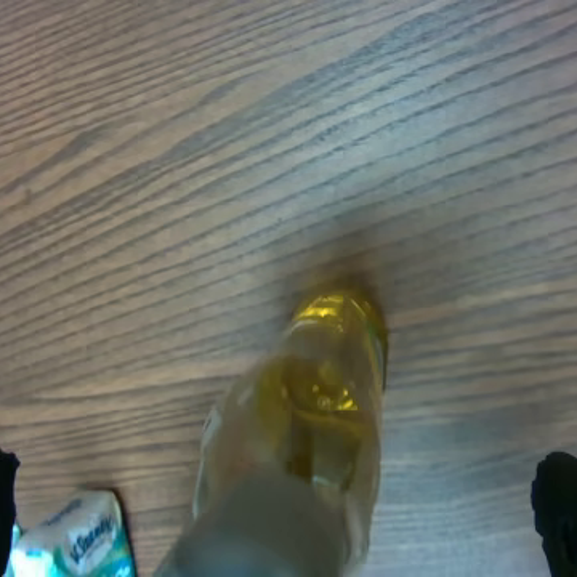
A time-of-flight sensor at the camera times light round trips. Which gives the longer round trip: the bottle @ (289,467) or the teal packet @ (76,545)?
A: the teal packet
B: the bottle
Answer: A: the teal packet
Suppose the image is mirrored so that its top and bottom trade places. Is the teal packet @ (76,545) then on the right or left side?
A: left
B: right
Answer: A: left
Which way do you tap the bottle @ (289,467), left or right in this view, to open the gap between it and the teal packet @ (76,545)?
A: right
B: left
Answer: A: right
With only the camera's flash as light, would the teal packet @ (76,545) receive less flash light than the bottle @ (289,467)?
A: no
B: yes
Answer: B: yes
